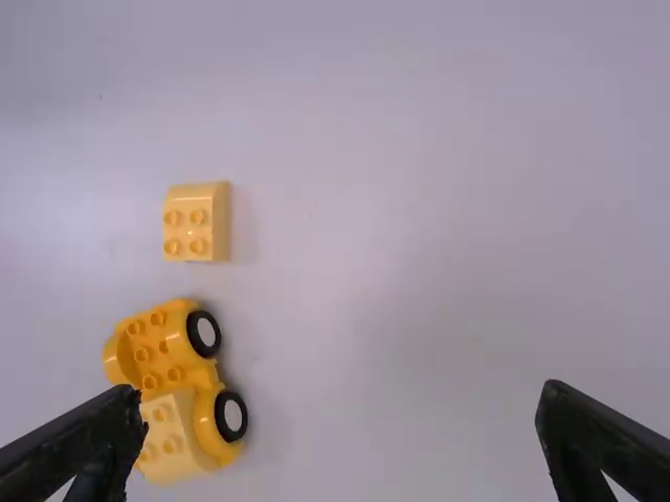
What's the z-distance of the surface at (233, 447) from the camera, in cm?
22.0cm
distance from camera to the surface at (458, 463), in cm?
20.9cm
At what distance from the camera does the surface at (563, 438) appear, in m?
0.084m
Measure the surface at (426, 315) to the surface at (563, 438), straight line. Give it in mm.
132mm
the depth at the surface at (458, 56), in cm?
21.6cm
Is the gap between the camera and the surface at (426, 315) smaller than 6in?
No
